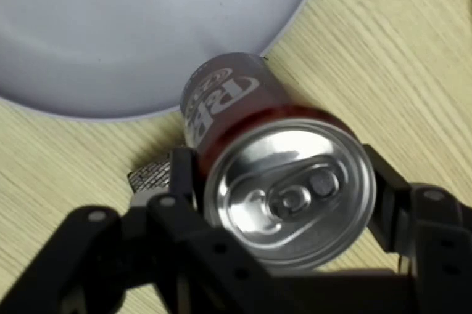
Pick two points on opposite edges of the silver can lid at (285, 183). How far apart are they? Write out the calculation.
True size ≈ 5.0 cm
Endpoints: (232, 142), (357, 238)
Size in the image = √((357 - 232)² + (238 - 142)²) = 158 px
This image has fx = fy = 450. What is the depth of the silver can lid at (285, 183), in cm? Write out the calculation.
Distance = focal length × true size / size in the image = 450 × 5.0 / 158 = 14.2 cm
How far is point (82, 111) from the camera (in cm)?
27.9
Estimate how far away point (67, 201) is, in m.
0.320
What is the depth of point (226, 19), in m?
0.264
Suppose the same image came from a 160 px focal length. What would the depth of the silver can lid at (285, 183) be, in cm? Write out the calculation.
Distance = focal length × true size / size in the image = 160 × 5.0 / 158 = 5.1 cm
